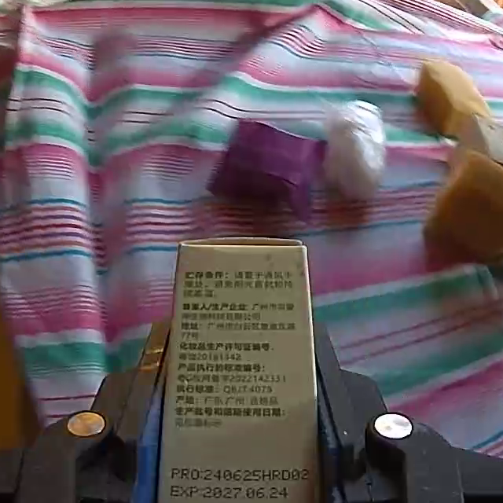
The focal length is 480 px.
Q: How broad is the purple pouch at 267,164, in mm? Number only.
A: 52
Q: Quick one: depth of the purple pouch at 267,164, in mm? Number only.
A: 263
